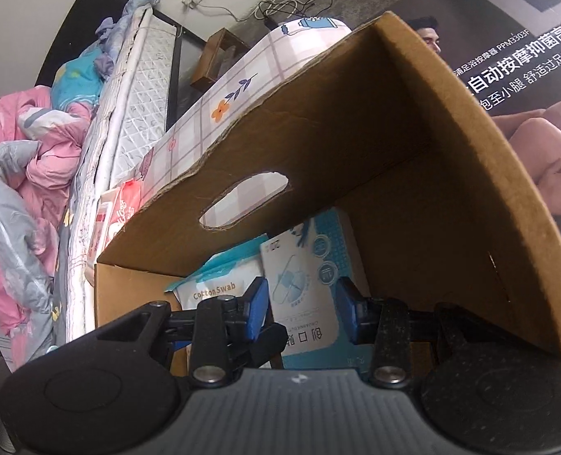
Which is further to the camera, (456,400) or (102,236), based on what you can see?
(102,236)

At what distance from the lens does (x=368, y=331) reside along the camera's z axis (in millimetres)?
91

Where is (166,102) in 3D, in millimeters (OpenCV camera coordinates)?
(-453, -480, 1071)

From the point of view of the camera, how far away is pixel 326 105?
0.466 ft

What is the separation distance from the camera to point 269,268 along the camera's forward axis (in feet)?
0.732

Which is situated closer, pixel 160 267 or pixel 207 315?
pixel 207 315

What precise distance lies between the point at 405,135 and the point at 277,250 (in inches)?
4.64

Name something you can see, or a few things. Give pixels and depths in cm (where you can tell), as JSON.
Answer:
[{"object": "dark printed carton", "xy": [542, 65], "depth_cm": 17.3}, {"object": "cardboard box", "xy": [377, 126], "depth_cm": 16.0}, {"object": "pouch", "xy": [217, 286], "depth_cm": 25.3}, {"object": "plaster box", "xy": [299, 282], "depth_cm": 20.2}, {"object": "pink quilt", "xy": [28, 168]}]

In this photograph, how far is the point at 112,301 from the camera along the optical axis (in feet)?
0.786

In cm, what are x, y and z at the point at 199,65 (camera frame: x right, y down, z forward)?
(-37.9, -72.5, 121.9)

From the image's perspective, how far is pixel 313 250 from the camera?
20.0cm

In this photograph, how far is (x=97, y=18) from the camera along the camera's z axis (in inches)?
45.08

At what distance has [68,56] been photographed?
4.142ft

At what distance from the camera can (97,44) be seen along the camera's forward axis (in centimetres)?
115.8

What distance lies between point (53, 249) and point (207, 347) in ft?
3.999

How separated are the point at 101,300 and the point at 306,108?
228 millimetres

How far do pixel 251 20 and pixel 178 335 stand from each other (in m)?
1.723

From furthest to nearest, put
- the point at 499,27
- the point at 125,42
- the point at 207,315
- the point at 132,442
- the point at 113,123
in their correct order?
the point at 125,42, the point at 113,123, the point at 499,27, the point at 207,315, the point at 132,442
